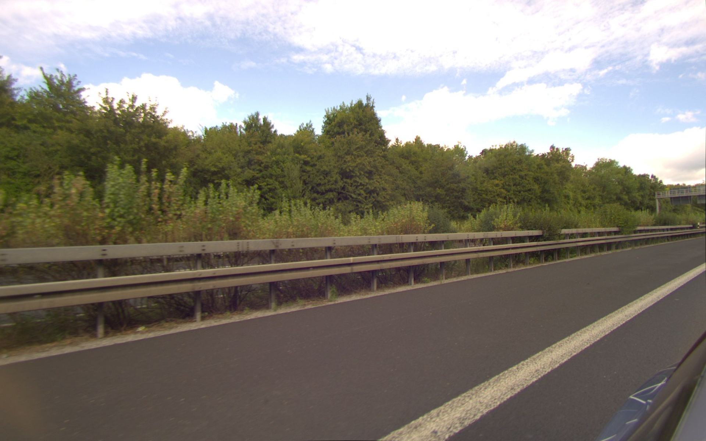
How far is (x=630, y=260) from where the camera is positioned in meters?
13.3

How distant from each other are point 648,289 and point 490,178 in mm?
51057

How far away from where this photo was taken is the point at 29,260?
448cm

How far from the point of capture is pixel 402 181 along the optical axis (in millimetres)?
45281

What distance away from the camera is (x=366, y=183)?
36953 mm

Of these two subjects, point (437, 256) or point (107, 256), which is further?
point (437, 256)

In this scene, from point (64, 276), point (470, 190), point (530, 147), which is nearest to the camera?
point (64, 276)

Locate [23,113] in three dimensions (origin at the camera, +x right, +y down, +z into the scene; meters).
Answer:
(-21.15, -6.43, 23.78)

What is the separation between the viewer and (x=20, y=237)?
15.7 ft

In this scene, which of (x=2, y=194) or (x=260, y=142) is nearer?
(x=2, y=194)

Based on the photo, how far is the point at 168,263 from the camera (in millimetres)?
6726

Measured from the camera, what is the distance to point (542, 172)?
6036 cm

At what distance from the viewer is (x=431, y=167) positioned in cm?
4537

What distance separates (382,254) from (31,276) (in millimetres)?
6674

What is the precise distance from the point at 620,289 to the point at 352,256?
578cm

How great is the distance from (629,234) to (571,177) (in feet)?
186

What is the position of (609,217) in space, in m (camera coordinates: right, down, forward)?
(14.88, 0.08, 20.79)

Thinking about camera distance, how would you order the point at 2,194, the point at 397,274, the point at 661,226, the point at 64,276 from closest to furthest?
the point at 2,194 → the point at 64,276 → the point at 397,274 → the point at 661,226

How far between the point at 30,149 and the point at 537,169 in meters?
66.4

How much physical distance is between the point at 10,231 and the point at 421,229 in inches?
327

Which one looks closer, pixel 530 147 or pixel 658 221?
pixel 658 221

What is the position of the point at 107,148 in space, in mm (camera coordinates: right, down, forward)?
(-14334, -3885, 21768)

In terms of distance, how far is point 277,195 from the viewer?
1232 inches
